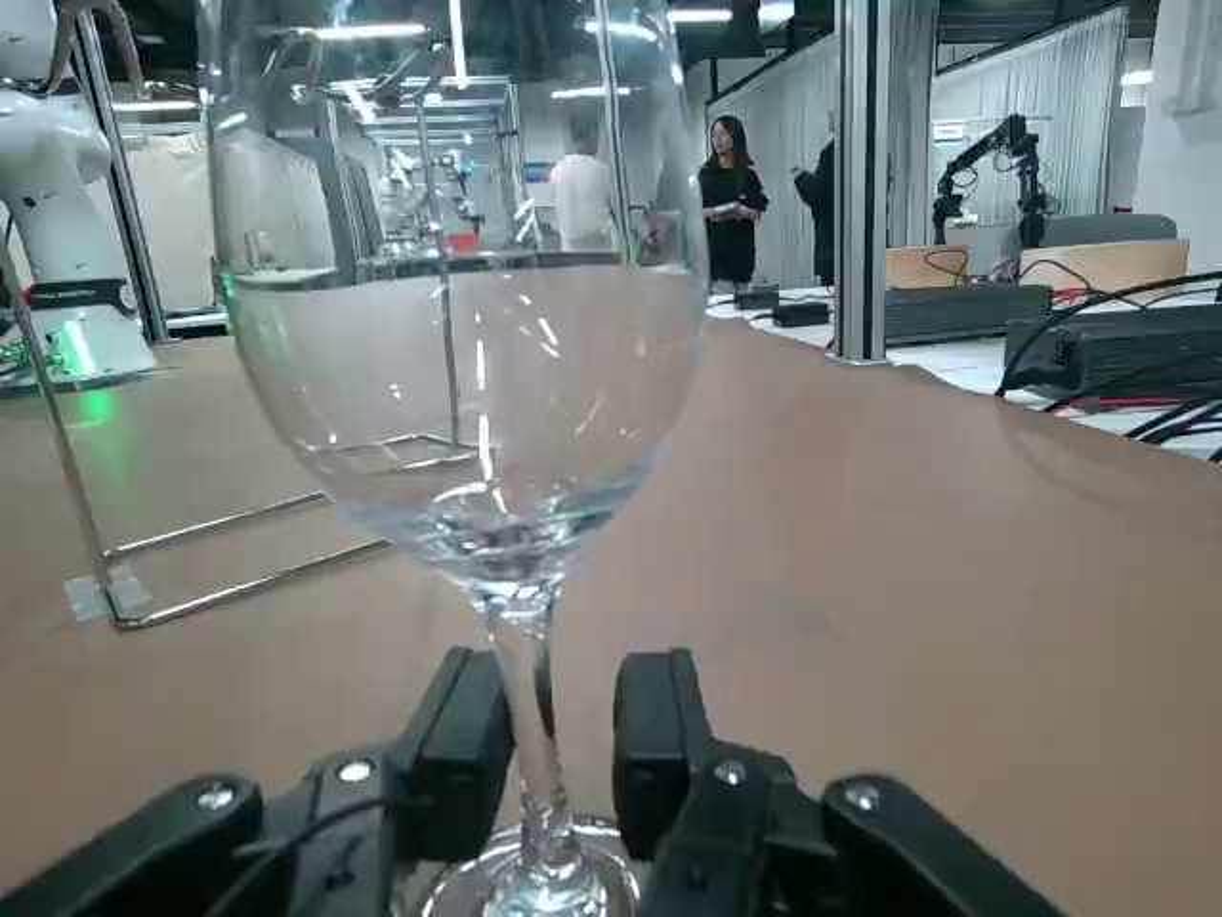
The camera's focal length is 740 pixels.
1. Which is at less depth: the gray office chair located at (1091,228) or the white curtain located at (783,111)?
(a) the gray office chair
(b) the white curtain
a
